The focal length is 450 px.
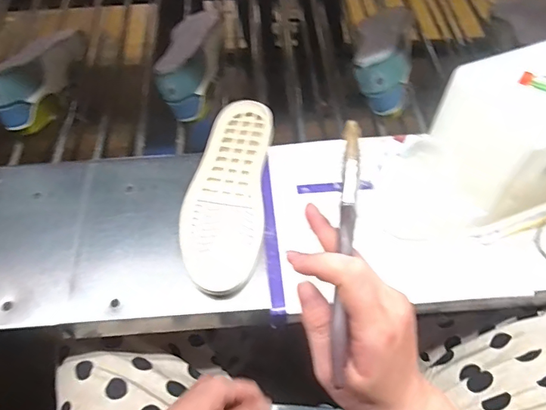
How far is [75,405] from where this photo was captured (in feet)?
1.733

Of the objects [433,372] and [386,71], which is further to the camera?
[386,71]

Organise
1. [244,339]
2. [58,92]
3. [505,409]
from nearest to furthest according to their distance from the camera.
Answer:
1. [505,409]
2. [58,92]
3. [244,339]

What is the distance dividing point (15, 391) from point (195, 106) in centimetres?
68.0

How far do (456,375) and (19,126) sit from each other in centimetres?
69.4

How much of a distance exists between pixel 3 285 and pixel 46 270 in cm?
4.7

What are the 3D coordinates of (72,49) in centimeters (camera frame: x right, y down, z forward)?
(-34.2, -26.5, 75.9)

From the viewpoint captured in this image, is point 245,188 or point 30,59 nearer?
point 245,188

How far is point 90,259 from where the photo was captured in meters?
0.539

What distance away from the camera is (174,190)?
595 millimetres

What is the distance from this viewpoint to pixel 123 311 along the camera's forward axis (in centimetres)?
50.4

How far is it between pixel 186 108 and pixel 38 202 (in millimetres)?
247

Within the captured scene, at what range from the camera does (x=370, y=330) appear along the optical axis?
0.268m

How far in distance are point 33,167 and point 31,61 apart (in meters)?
0.177

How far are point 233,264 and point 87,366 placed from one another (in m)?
0.228

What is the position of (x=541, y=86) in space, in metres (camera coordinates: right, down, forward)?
(0.278, -0.123, 0.461)

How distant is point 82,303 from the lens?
0.506 m

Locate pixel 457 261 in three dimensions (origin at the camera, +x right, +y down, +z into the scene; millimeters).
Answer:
(222, 68, 536)

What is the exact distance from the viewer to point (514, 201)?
0.521 metres

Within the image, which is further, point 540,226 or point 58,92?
point 58,92

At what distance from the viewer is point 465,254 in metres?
0.539

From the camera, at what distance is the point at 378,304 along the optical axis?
0.270 meters

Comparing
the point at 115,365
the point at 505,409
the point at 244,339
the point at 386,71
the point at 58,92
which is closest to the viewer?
the point at 505,409
